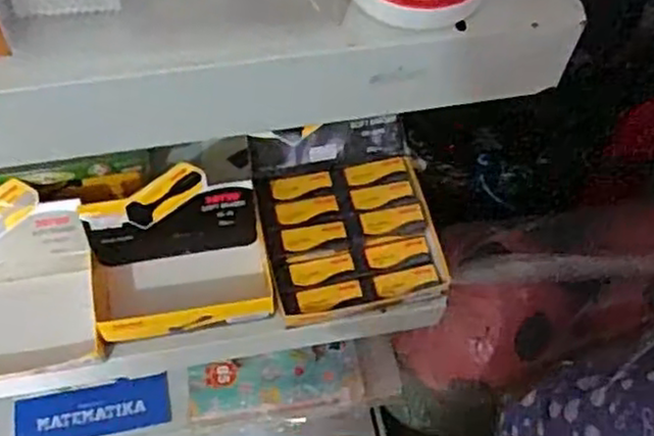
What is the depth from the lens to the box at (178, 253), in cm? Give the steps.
Edge pixels: (92, 270), (263, 239)
Physical size across the line of sight ≈ 12.6 cm
Apparent size = √((263 − 92)² + (270 − 239)²) = 174 px
Focal length ≈ 720 px
Depth = focal length × physical size ÷ apparent size = 720 × 12.6 ÷ 174 = 52.1 cm
